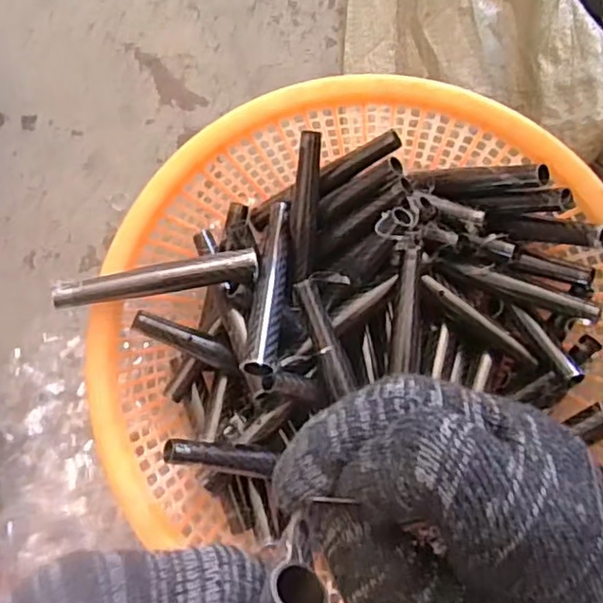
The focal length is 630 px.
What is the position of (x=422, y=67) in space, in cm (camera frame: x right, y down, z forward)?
(11.0, -21.3, 55.1)

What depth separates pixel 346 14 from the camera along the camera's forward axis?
56.5cm

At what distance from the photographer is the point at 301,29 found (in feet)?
1.899

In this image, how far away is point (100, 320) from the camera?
482 mm

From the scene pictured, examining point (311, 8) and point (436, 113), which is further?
point (311, 8)

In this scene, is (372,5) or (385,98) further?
(372,5)

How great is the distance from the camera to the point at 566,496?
16.7 cm

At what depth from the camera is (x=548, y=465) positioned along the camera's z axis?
6.83 inches

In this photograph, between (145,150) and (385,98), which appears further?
(145,150)

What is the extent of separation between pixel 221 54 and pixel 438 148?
0.233m

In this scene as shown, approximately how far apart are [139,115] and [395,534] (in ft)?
1.671

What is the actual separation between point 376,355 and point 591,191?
0.211 meters

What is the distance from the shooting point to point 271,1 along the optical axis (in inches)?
22.88

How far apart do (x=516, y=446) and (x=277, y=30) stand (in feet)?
1.673

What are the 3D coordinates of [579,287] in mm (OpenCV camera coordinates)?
(211, -11, 475)

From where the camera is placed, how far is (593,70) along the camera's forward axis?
475 mm

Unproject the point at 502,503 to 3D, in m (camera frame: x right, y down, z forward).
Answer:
(0.050, 0.050, 0.164)

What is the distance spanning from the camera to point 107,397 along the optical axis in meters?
0.484

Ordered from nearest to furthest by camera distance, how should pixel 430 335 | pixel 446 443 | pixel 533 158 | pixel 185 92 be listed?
pixel 446 443 < pixel 533 158 < pixel 430 335 < pixel 185 92

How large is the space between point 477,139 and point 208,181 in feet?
0.708

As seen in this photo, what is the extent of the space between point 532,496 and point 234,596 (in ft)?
0.307

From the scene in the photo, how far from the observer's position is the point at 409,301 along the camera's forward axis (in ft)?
1.585

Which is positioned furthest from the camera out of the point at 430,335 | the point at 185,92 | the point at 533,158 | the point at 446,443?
the point at 185,92
